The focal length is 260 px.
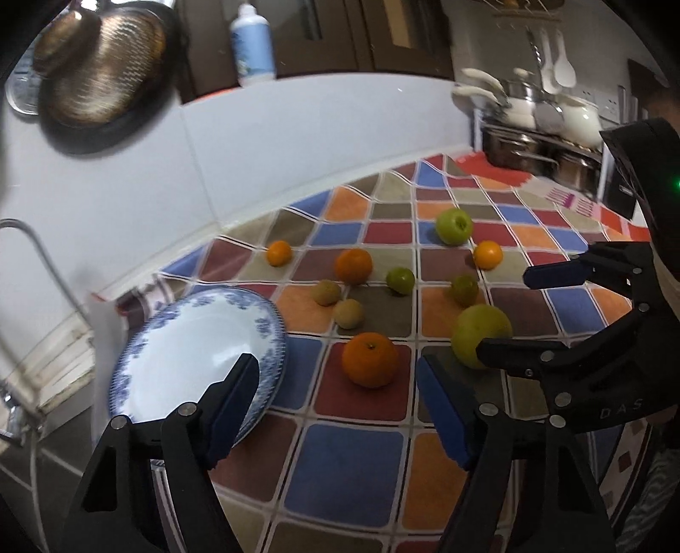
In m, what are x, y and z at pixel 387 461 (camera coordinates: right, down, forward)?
(0.033, 0.112, 0.141)

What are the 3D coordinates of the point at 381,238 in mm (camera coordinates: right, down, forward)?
(61, -68, 350)

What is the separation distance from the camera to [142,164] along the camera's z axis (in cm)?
24.7

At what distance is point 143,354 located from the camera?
0.24 metres

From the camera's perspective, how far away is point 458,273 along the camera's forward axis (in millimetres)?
272

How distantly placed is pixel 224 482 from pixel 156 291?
284 mm

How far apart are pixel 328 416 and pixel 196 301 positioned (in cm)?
21.8

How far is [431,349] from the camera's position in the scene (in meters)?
0.20

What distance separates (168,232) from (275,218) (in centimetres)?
16.5

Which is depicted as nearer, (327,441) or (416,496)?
(416,496)

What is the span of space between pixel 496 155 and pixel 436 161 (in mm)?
227

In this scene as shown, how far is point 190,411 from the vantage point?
70mm

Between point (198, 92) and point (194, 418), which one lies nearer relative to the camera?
point (194, 418)

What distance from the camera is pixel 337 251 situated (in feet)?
1.12

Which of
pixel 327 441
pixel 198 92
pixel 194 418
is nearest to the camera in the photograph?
pixel 194 418

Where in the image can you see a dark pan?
(106, 72)

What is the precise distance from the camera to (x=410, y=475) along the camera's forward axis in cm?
13.0

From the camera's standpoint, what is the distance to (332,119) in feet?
1.24
